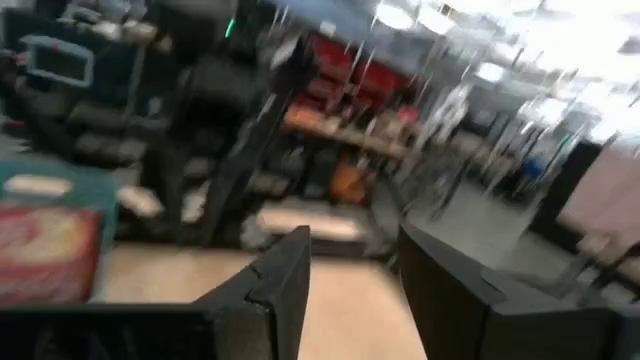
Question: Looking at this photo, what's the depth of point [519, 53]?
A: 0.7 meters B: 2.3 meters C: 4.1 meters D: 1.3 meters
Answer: C: 4.1 meters

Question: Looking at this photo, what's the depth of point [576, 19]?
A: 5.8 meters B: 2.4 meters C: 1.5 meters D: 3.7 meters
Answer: D: 3.7 meters

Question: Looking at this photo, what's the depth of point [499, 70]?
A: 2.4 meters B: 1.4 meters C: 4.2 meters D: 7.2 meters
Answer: C: 4.2 meters

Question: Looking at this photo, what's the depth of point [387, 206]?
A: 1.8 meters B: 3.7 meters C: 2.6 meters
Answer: B: 3.7 meters

